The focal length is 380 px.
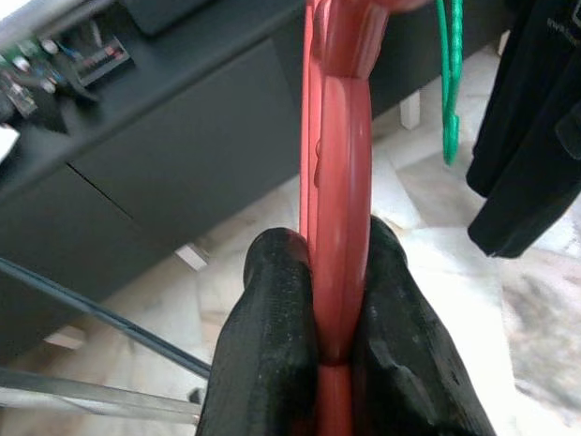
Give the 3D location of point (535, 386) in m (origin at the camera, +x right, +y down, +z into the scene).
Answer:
(0.475, 0.327, 0.736)

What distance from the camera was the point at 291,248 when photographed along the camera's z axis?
0.077m

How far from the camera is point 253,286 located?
0.228 ft

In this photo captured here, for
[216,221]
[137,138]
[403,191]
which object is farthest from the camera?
[403,191]

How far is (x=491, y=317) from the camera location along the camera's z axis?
2.701ft

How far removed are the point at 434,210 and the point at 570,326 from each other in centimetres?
38.0

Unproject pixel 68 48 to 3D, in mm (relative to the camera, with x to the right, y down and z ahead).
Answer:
(-427, -328, 745)

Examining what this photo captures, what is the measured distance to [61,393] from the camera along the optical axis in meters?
0.353

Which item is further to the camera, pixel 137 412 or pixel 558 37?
pixel 558 37

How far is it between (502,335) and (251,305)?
2.933ft

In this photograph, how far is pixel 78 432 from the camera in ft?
3.115

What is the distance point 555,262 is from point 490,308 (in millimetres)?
182

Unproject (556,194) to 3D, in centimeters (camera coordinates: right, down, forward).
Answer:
(38.6, -3.4, 55.2)

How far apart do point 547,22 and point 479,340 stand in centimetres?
60.1

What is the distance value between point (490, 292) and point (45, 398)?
838mm

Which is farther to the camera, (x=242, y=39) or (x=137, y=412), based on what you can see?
(x=242, y=39)

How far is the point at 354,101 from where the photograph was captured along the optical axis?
0.203 feet

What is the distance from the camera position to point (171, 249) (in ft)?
2.830

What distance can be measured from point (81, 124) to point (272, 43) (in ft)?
1.100

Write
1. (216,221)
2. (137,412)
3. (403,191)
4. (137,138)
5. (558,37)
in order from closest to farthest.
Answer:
(137,412) → (558,37) → (137,138) → (216,221) → (403,191)

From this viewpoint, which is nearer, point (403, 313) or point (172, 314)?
point (403, 313)

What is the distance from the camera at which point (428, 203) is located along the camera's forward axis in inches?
39.55

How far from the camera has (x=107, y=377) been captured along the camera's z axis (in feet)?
3.319
